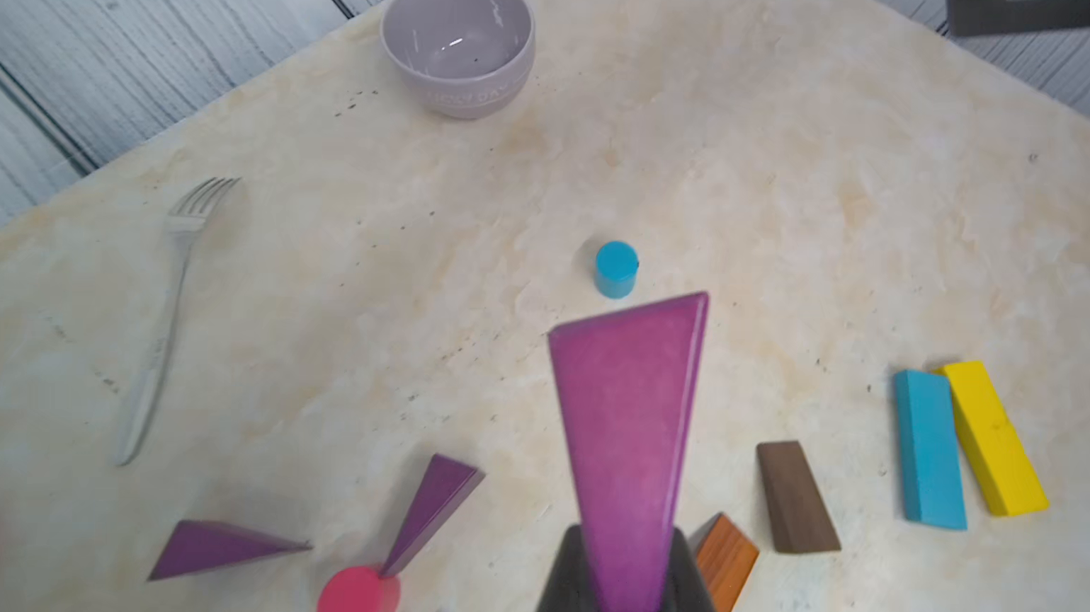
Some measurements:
After rotating the frame by 180°, which direction from the blue cylinder at column 615, row 267, left or right, would you look to find the yellow bar at column 992, row 446? Answer in JSON. Answer: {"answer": "left"}
Suppose someone pokes the fork at column 190, row 214 so it slides right in the picture; does it go toward the centre or away from the centre of the frame? Answer in JSON. Answer: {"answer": "toward the centre"}
Seen by the camera, which item is not farther right, the blue cylinder at column 615, row 267 or the yellow bar at column 992, row 446? Answer in JSON. Answer: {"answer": "the blue cylinder"}
Measured horizontally, which side edge of the photo is a shorter distance from the fork at column 190, row 214: right or left? Answer in JSON. Answer: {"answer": "left"}
